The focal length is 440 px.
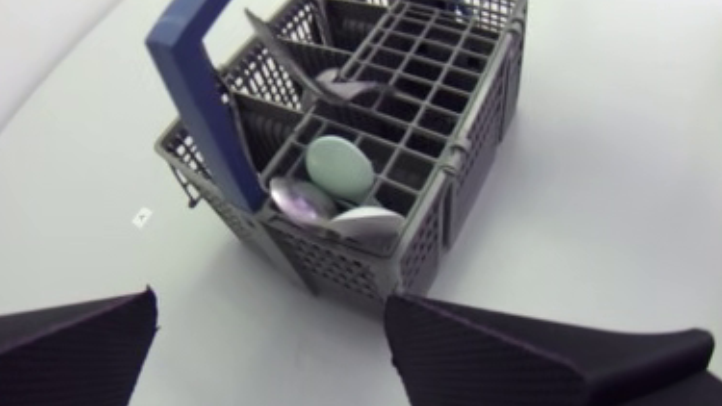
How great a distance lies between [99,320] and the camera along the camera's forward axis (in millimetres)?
68

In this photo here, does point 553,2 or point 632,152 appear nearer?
point 632,152

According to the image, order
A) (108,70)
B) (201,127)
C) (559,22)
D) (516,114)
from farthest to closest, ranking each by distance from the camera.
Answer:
(108,70) > (559,22) > (516,114) > (201,127)

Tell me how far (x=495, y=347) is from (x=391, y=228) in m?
0.108

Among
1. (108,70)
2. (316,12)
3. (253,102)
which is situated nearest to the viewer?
(253,102)

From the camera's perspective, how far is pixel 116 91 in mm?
451

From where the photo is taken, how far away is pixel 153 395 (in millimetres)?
261

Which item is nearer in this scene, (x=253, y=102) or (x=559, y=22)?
(x=253, y=102)

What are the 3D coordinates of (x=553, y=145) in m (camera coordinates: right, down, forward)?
(0.154, -0.043, 0.319)

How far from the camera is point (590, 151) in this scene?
0.312 m

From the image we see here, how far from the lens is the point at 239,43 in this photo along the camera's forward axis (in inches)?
17.74

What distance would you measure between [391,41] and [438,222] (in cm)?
10.3

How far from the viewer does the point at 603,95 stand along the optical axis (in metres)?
0.336

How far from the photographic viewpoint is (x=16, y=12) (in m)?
0.442

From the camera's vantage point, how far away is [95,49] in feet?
1.710

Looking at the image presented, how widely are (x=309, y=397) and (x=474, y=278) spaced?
12.9 centimetres

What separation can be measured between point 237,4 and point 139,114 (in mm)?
194

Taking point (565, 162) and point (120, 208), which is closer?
point (565, 162)

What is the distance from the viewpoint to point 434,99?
0.686 feet

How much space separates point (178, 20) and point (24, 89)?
23.67 inches

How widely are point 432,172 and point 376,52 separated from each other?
3.17 inches

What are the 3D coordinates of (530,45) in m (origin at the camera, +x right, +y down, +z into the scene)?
(0.168, -0.145, 0.377)

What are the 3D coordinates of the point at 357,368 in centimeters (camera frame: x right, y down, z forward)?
(0.1, 10.3, 25.9)
